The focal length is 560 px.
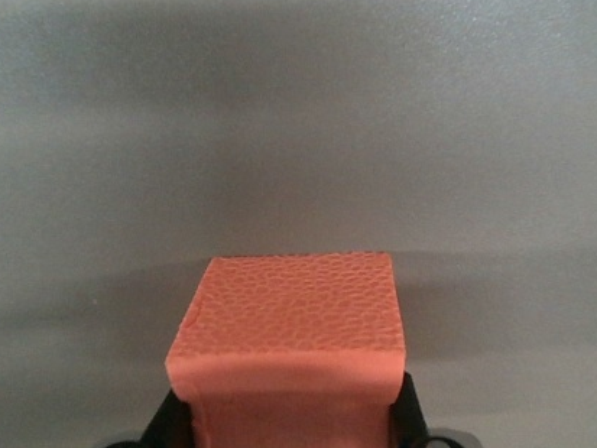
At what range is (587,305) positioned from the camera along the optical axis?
184mm

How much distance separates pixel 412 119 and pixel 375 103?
0.01m

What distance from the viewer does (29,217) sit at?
186 millimetres

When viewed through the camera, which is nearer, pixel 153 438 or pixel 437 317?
pixel 153 438

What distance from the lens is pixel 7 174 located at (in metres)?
0.18

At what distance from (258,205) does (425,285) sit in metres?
0.06

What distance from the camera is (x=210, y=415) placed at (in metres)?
0.14

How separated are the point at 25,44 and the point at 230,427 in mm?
123

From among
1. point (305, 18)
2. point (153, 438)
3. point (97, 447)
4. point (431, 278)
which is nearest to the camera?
point (153, 438)

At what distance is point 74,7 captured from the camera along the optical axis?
161 mm

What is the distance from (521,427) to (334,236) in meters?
0.10

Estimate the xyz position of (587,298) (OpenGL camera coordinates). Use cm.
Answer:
(9.7, -2.5, -18.3)

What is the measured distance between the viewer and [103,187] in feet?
0.59

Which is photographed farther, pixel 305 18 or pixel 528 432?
pixel 528 432

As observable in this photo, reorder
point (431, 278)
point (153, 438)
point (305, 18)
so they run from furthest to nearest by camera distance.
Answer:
point (431, 278)
point (305, 18)
point (153, 438)

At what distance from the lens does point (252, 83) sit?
0.17 m

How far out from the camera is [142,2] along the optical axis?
0.16 m

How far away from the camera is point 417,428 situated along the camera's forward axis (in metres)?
0.13

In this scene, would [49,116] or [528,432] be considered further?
[528,432]

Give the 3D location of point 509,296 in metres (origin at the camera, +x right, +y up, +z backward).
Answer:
(0.071, -0.024, -0.185)

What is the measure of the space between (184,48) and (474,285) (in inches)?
4.66

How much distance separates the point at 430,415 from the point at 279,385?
0.09 metres

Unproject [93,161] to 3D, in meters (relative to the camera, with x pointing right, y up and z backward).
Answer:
(-0.064, 0.020, -0.177)
